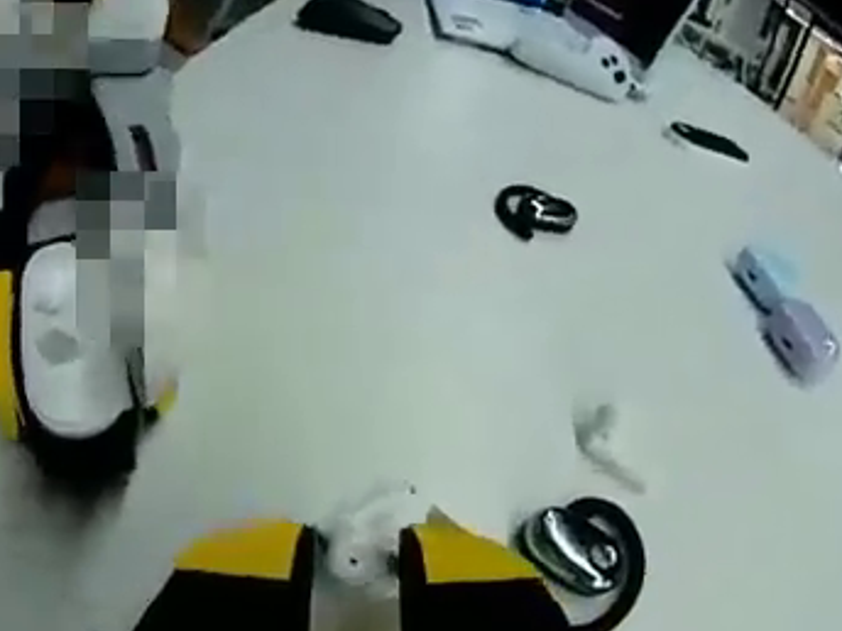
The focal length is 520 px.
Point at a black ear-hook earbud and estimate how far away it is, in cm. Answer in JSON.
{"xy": [527, 211], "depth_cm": 24.7}
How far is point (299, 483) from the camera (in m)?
0.134
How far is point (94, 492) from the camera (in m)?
0.117
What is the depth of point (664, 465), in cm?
15.5
